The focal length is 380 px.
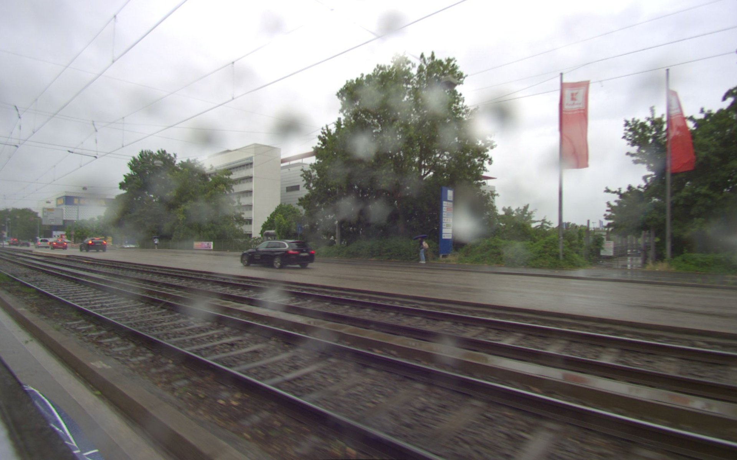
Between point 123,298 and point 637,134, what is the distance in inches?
1031

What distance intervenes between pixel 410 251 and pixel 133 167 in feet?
184

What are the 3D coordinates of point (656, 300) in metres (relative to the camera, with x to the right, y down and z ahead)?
(7.58, 1.80, 9.88)

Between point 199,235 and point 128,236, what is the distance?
712 inches

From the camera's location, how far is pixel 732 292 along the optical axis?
41.0ft

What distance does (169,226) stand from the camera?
191 feet

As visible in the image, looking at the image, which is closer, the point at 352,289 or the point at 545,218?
the point at 352,289

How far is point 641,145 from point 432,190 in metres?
12.8

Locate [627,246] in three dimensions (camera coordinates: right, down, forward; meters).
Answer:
(15.13, 0.99, 21.91)

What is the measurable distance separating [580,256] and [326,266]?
15.9 m

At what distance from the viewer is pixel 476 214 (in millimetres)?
29513

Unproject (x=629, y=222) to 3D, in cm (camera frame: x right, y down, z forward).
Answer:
(1796, -43, 2577)

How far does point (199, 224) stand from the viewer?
57.0 metres

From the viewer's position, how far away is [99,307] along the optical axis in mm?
9474

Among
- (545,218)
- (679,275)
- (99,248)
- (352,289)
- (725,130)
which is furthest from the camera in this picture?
(99,248)

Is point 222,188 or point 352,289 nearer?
point 352,289

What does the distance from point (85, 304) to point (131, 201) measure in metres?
59.0

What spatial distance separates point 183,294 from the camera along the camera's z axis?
11.5 meters

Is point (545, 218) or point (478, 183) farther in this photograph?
point (545, 218)

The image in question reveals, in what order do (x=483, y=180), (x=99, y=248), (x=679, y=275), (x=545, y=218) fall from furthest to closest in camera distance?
(x=99, y=248), (x=545, y=218), (x=483, y=180), (x=679, y=275)

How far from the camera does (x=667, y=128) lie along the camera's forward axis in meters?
19.4

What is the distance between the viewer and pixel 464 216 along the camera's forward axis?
27706mm

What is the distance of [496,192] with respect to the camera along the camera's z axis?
1256 inches
